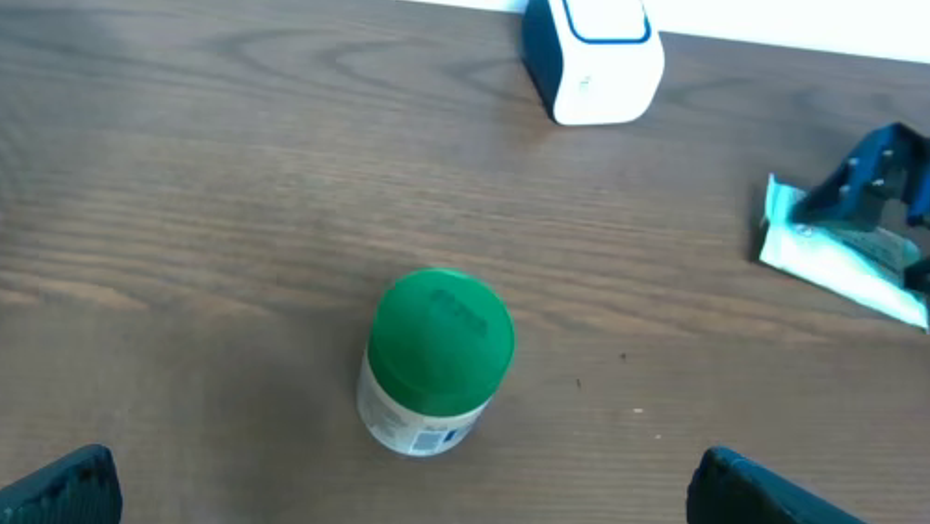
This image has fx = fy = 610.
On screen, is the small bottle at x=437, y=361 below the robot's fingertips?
no
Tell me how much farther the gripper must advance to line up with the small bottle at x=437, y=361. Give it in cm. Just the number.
15
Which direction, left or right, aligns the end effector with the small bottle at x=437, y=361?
right
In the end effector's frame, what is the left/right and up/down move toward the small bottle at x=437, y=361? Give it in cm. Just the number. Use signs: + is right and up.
(2, -8)
